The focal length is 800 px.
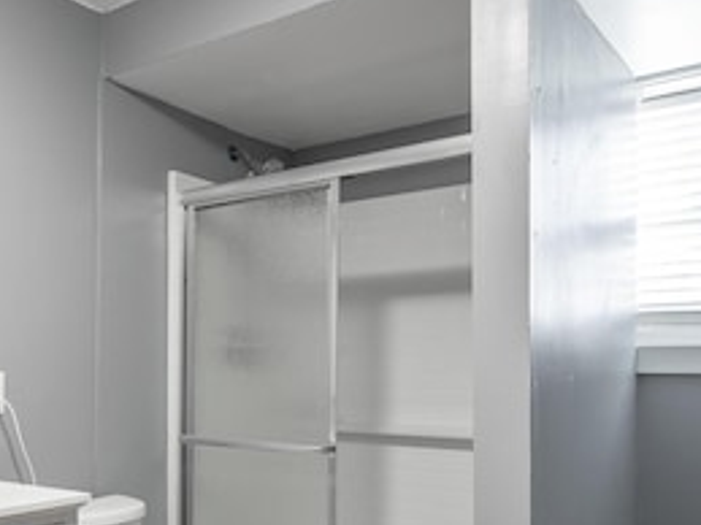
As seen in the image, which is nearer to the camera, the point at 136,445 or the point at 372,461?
the point at 136,445

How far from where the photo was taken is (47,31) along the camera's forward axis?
244 cm

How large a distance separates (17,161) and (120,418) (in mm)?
886

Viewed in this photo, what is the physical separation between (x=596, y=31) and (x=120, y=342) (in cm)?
167

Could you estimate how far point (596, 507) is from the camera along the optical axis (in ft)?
7.83

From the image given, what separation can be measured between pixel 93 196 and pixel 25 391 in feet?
2.26

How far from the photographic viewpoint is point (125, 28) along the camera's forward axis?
2.61 metres

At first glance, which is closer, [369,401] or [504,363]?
[504,363]

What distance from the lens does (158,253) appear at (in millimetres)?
2778

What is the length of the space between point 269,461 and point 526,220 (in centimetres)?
120

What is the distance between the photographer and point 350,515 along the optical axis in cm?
329

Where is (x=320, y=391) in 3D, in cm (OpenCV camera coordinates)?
(-10, 41, 256)

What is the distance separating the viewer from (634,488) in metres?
2.86

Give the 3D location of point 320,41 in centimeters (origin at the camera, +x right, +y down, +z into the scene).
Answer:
(-11, -64, 252)

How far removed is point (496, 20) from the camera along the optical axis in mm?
2044

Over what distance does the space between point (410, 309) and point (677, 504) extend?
1.14 m

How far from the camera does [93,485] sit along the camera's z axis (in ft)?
7.93

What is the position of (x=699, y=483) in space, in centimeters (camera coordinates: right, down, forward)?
(108, 73, 281)

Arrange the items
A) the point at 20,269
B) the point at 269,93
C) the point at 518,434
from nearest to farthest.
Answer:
1. the point at 518,434
2. the point at 20,269
3. the point at 269,93

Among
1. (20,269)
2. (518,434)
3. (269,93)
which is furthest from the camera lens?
(269,93)

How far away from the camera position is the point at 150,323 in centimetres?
271

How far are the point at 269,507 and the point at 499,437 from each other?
3.37 ft
